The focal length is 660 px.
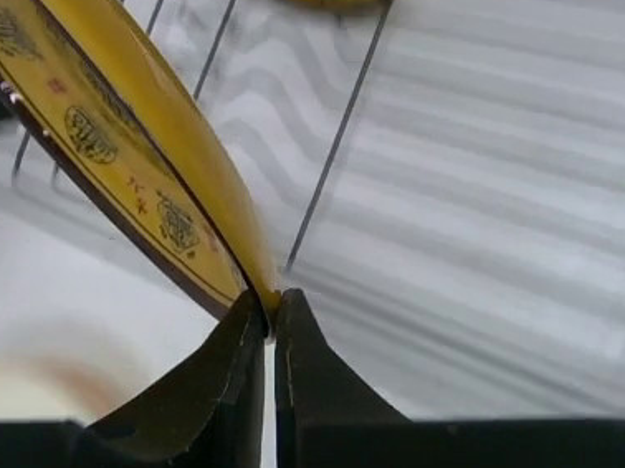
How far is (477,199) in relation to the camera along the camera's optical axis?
0.366 meters

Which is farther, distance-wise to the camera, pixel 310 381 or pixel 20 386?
pixel 20 386

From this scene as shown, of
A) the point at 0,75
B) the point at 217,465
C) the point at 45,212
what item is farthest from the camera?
the point at 45,212

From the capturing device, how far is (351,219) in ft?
1.292

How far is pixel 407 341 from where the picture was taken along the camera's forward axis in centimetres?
37.0

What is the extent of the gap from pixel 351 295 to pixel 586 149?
15.2cm

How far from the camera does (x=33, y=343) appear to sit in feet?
1.570

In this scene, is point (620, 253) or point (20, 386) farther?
point (20, 386)

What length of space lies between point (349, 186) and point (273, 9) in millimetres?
138

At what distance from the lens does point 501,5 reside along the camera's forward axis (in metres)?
0.376

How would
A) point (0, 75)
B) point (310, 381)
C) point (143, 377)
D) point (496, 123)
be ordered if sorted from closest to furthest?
point (310, 381), point (0, 75), point (496, 123), point (143, 377)

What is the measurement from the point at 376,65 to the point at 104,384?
0.916ft

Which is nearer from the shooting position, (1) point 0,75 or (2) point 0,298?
(1) point 0,75

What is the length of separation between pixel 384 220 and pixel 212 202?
0.269 metres

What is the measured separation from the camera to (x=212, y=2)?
0.460m

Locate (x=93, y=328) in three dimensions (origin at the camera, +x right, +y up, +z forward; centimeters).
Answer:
(-15.5, -6.6, 45.9)

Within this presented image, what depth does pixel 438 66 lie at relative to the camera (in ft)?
1.265

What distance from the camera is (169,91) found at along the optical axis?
4.65 inches

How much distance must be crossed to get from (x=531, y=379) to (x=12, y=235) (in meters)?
0.392

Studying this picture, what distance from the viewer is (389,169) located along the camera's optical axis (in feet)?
1.275

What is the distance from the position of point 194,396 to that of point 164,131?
0.051m

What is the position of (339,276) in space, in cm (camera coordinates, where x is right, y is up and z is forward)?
(1.6, -2.5, 39.2)

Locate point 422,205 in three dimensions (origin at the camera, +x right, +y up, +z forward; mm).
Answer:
(63, 16, 377)
